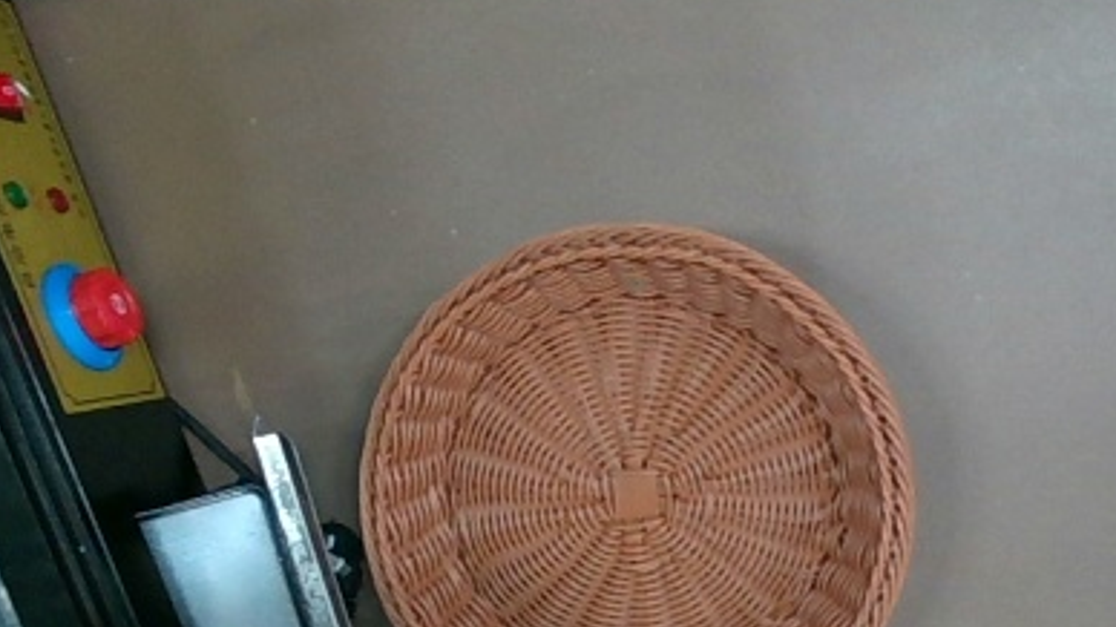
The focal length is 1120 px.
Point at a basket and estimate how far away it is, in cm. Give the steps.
Location: (637, 496)
Edges: (363, 499), (913, 499)
Span in pixels = 913 - 363 = 550 px
Actual span: about 28.8 cm
Depth = focal length * actual span / span in pixels = 1120 * 28.8 / 550 = 58.6 cm
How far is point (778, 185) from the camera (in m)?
0.60
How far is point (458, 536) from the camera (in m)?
0.64
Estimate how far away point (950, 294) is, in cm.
60.7
